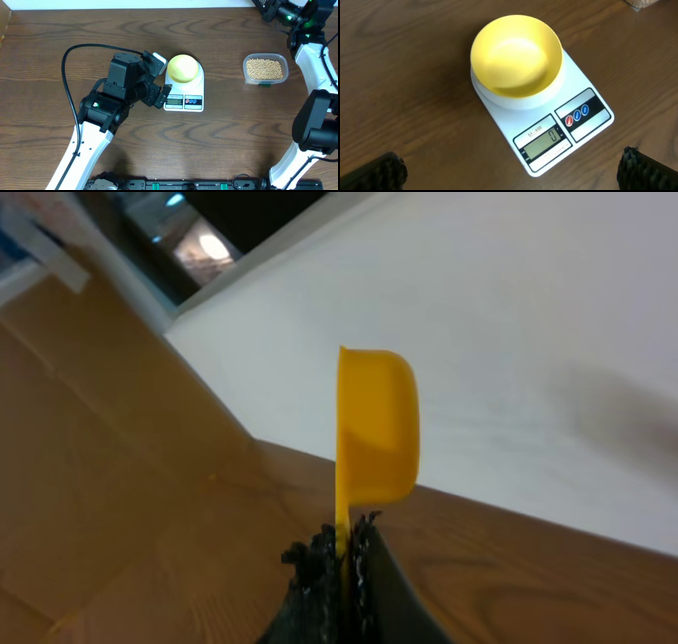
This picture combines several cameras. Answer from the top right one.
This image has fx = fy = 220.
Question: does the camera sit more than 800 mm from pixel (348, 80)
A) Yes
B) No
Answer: B

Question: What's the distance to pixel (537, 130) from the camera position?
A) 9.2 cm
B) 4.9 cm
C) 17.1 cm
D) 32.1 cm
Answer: D

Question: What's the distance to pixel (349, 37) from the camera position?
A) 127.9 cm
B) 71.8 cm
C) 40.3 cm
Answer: C

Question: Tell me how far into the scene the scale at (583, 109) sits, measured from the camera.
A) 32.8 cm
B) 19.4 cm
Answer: A

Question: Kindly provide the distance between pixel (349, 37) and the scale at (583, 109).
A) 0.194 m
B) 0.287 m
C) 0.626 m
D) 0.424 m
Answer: D

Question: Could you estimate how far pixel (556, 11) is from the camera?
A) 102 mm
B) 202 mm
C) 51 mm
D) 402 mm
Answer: D

